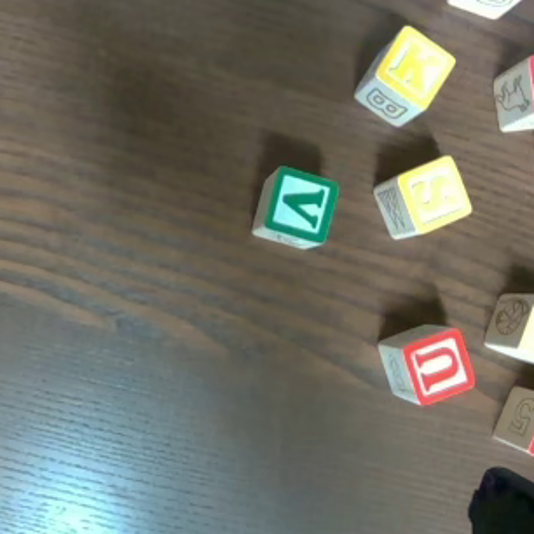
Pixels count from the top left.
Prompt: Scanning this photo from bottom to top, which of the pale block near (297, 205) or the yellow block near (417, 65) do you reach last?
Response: the yellow block

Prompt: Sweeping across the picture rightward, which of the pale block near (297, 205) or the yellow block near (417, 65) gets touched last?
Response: the yellow block

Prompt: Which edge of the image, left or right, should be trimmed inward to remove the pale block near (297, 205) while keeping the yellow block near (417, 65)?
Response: left

